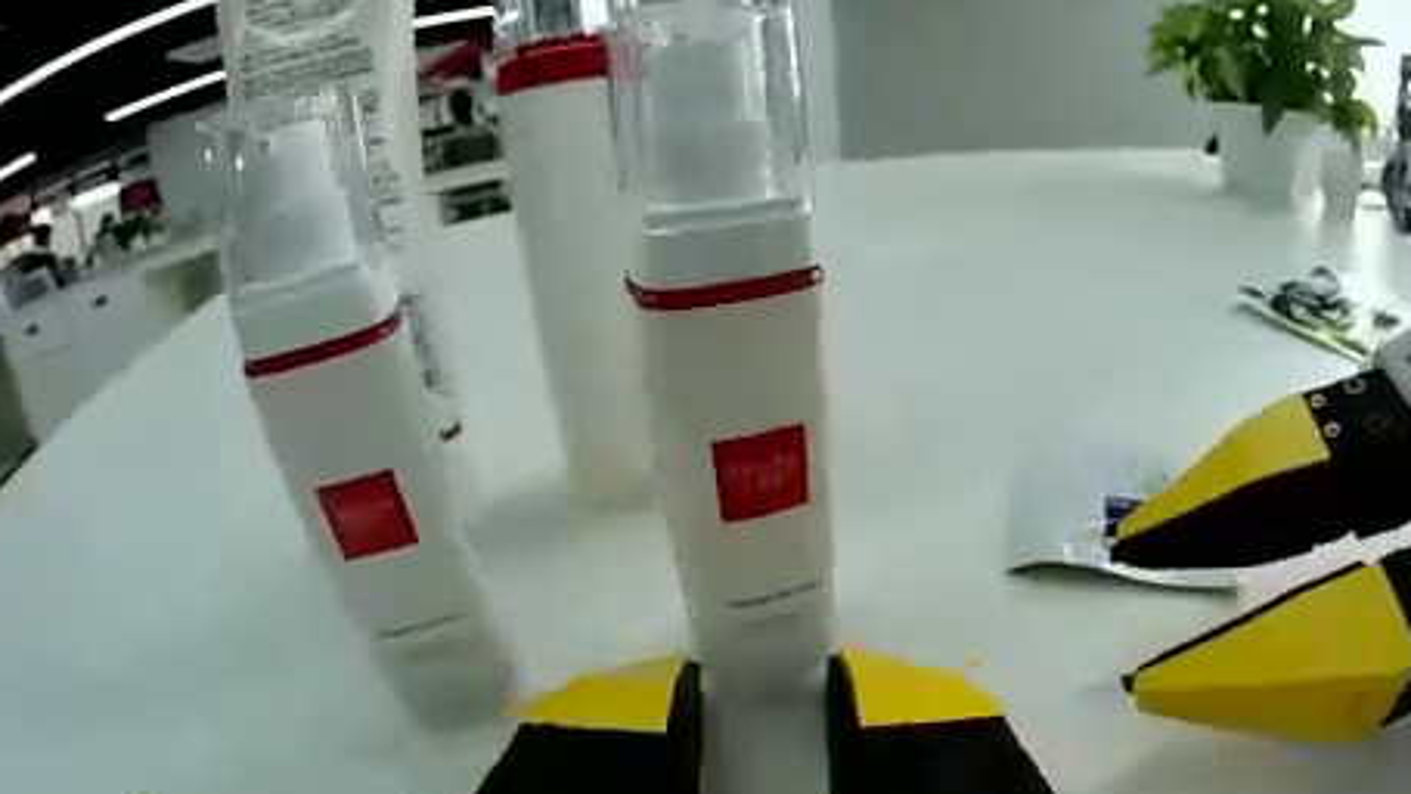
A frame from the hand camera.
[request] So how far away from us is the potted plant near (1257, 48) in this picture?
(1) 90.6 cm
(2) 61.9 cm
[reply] 2
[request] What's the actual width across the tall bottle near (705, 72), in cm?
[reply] 2.7 cm
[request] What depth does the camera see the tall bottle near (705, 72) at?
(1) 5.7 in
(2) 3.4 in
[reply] 2
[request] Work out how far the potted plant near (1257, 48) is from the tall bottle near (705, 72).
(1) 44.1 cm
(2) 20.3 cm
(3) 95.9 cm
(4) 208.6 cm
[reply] 3
